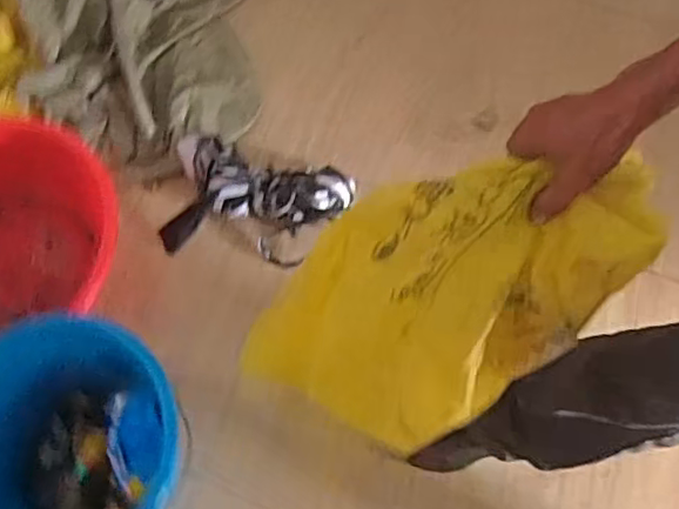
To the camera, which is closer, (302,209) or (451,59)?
(302,209)

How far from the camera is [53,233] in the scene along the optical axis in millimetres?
1195

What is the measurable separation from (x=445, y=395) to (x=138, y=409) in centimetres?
51.8

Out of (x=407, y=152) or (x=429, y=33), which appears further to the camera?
(x=429, y=33)

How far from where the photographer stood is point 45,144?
3.931 feet

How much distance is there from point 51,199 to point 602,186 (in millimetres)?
1013

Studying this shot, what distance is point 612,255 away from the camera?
59.0 cm

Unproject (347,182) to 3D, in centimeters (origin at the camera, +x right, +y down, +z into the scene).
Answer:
(1.1, -13.2, 120.8)

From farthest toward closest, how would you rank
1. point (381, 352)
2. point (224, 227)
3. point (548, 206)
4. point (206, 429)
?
1. point (224, 227)
2. point (206, 429)
3. point (381, 352)
4. point (548, 206)

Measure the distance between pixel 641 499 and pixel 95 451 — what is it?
0.818m

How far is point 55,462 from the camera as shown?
3.396 ft

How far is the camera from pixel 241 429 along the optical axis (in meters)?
1.106

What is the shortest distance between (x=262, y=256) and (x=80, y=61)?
0.536 metres

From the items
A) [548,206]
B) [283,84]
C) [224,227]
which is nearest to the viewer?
[548,206]

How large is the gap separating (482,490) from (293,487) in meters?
0.294

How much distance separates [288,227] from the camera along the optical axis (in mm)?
1189

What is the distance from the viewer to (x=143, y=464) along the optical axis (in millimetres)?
975

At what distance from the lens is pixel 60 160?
3.964 feet

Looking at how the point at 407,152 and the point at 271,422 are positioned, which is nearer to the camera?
the point at 271,422

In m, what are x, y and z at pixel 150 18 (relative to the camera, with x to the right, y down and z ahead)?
(-0.396, -0.496, 1.318)

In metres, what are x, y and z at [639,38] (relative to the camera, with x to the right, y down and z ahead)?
(0.619, -0.455, 1.438)

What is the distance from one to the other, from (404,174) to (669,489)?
63.0 cm

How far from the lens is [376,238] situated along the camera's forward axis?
0.655 m
